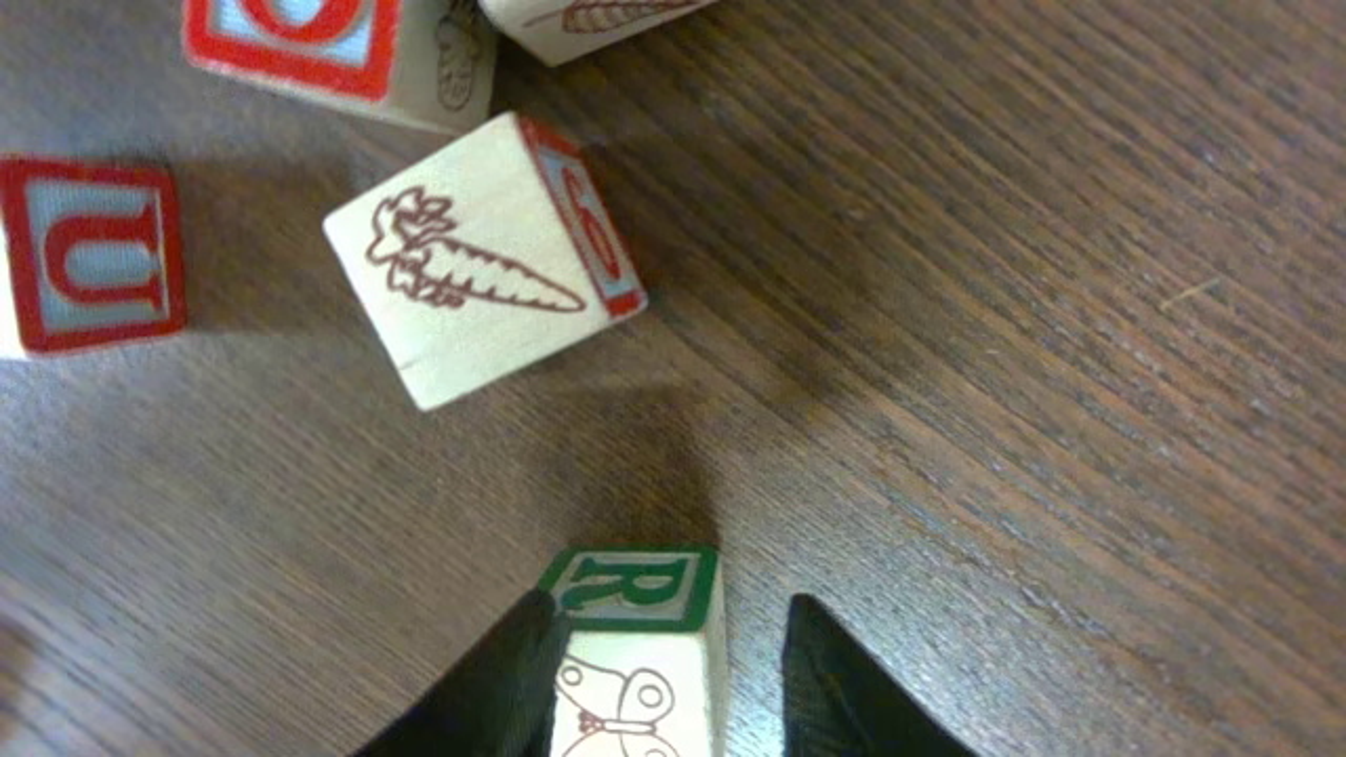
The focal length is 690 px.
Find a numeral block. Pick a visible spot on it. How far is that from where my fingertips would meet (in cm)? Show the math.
Where the fingertips would meet: pixel (665, 626), depth ~ 9.5 cm
Numeral block: pixel (478, 244), depth ~ 8.8 cm
Ahead = object depth - fingertip depth = 8.8 - 9.5 = -0.7 cm
Right of the fingertips ~ -2.4 cm
Down from the fingertips ~ -5.2 cm
Straight-line distance = sqrt(ahead**2 + right**2 + down**2) = sqrt((-0.7)**2 + (-2.4)**2 + (-5.2)**2) = 5.8 cm
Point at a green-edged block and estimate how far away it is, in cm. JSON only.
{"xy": [623, 589], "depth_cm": 10.9}
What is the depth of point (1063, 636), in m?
0.118
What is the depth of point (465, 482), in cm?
13.0
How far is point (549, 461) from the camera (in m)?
0.126
